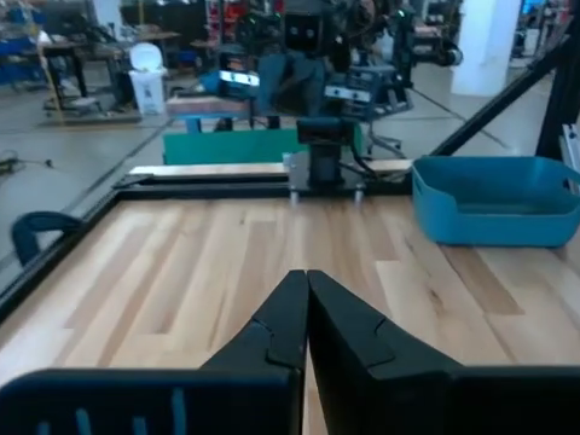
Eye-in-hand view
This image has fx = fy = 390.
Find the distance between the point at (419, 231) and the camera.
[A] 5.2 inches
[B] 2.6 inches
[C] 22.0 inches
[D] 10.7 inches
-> [C] 22.0 inches
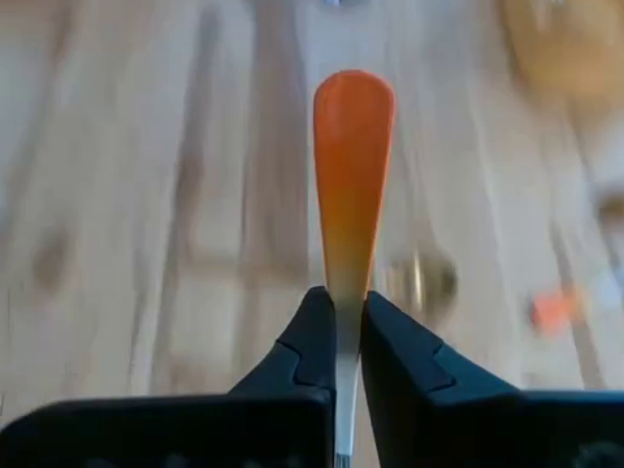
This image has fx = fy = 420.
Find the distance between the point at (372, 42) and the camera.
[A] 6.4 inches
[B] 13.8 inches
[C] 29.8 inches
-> [B] 13.8 inches
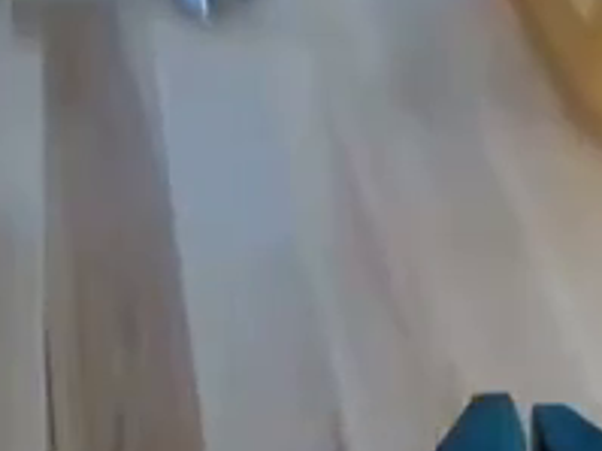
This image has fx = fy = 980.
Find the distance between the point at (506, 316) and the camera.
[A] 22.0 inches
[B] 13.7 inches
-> [B] 13.7 inches
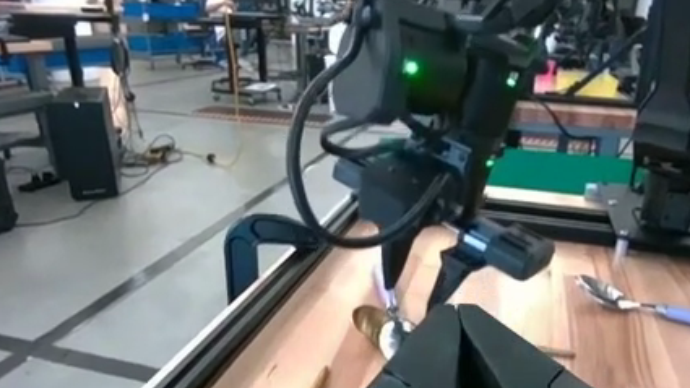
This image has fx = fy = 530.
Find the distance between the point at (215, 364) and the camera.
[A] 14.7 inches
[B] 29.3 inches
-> [A] 14.7 inches
